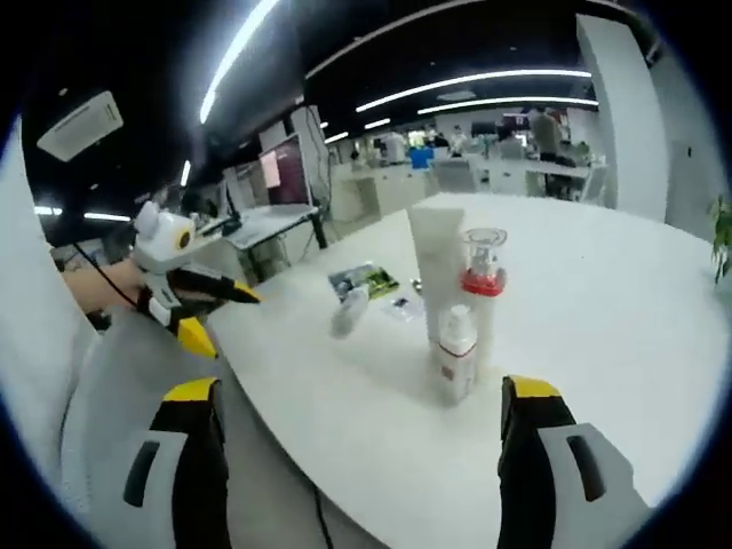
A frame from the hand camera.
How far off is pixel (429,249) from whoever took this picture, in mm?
227mm
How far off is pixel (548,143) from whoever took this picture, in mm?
2572mm
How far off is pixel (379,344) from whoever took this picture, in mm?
338mm
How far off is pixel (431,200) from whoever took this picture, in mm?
1085mm
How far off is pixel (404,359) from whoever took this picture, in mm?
302mm
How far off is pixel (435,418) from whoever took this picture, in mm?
214mm
